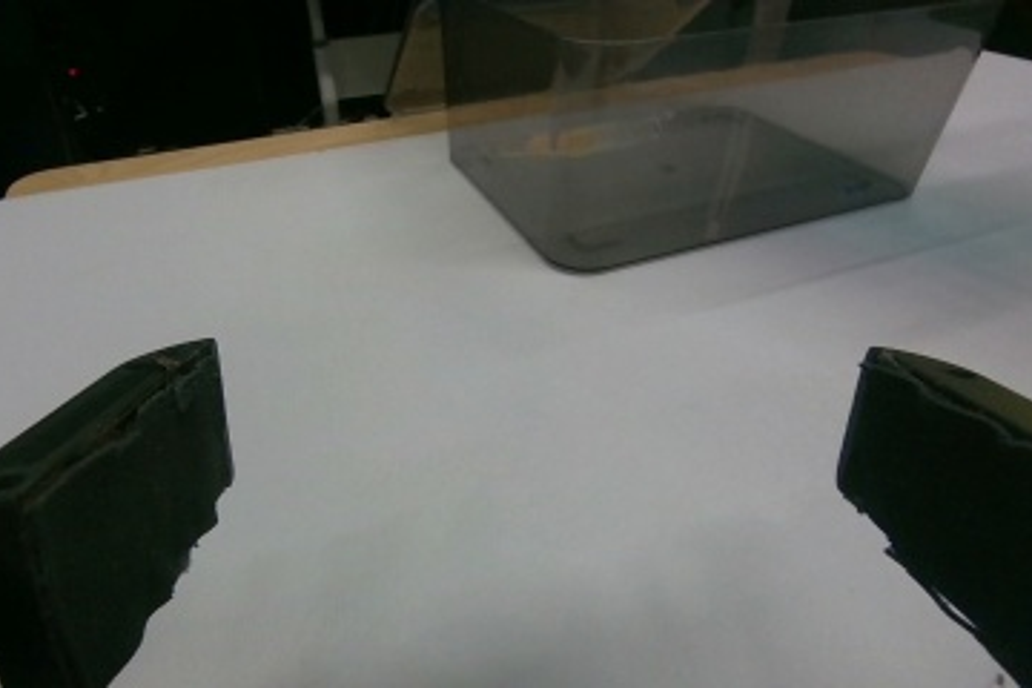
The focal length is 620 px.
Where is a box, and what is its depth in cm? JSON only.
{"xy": [672, 124], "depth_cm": 25.0}
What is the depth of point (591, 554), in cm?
17.3
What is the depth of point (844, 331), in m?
0.25
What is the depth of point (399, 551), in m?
0.17
